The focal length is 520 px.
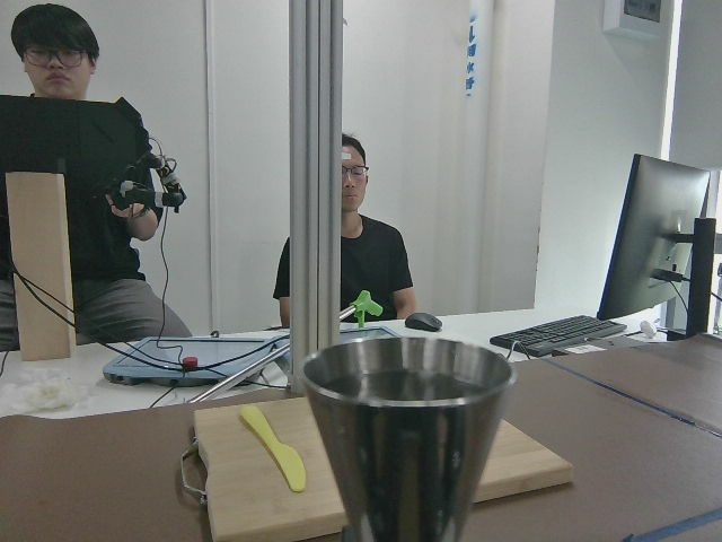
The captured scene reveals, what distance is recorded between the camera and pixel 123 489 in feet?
1.532

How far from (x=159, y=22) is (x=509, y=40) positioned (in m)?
1.605

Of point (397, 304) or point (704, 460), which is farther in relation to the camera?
point (397, 304)

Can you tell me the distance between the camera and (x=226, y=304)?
2576 mm

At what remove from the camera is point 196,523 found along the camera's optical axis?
0.422 metres

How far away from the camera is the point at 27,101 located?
40.93 inches

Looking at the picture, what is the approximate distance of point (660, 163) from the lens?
1.021 metres

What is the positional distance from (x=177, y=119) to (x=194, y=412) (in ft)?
6.808

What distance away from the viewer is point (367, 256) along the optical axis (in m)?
1.841

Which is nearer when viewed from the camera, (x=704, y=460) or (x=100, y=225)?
(x=704, y=460)

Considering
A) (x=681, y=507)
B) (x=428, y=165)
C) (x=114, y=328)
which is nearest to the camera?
(x=681, y=507)

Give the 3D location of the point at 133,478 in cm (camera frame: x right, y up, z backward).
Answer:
(-21.2, -18.9, -48.6)

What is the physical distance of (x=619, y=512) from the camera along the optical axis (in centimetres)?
45.3

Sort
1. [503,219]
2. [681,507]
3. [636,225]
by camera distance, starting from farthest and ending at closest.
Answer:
[503,219]
[636,225]
[681,507]

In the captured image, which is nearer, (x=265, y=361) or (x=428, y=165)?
(x=265, y=361)

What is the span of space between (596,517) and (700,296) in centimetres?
86.2

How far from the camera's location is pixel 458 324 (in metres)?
1.502

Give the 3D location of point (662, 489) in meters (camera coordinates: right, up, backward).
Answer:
(0.282, -0.202, -0.489)

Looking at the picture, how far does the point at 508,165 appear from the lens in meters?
2.571

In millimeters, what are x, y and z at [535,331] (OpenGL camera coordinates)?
(461, -152, -1393)

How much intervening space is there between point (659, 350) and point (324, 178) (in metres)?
0.697

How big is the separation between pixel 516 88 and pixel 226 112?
137.5 cm

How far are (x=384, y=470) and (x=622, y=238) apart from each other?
3.325 feet
